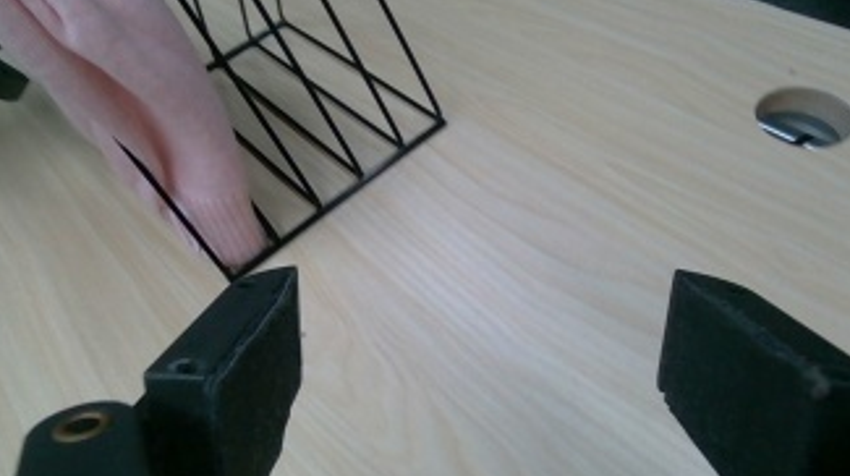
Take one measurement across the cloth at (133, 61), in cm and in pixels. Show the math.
True size ≈ 6.5 cm
Edge pixels: (70, 120), (178, 21)
Size in the image = √((178 - 70)² + (120 - 21)²) = 147 px
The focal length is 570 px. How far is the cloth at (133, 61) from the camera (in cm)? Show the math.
Distance = focal length · true size / size in the image = 570 · 6.5 / 147 = 25.2 cm
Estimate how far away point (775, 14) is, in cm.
37.1
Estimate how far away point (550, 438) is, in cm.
23.9
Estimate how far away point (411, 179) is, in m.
0.336
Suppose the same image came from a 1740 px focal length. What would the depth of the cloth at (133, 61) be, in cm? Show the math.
Distance = focal length · true size / size in the image = 1740 · 6.5 / 147 = 76.9 cm
